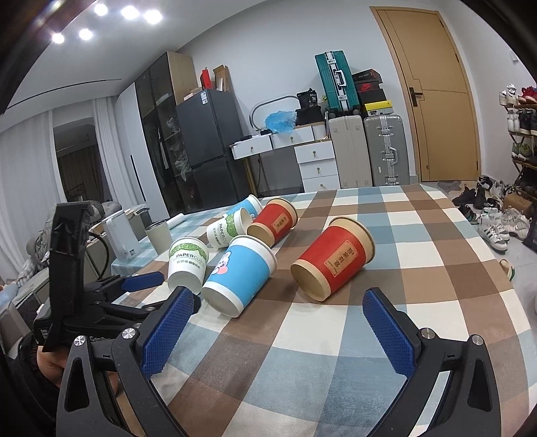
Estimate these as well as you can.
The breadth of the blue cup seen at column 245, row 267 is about 60 mm.
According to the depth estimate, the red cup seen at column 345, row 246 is 219 mm from the camera.
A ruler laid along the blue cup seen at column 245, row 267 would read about 103 mm.
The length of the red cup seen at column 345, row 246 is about 106 mm.
